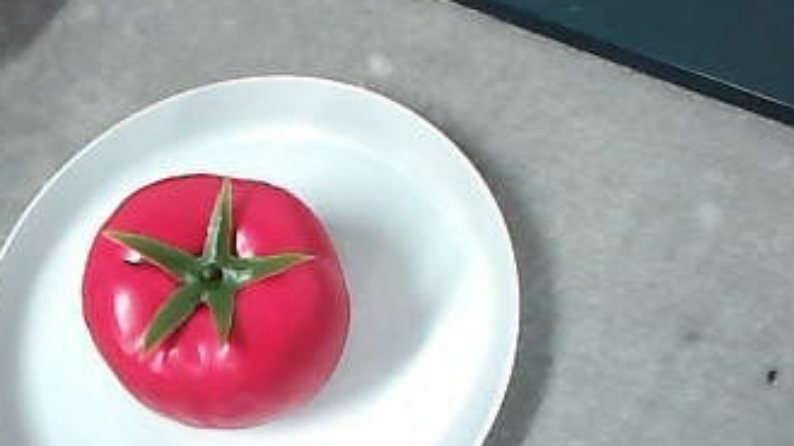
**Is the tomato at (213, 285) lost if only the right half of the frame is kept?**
yes

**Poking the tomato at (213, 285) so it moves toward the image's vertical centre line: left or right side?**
left

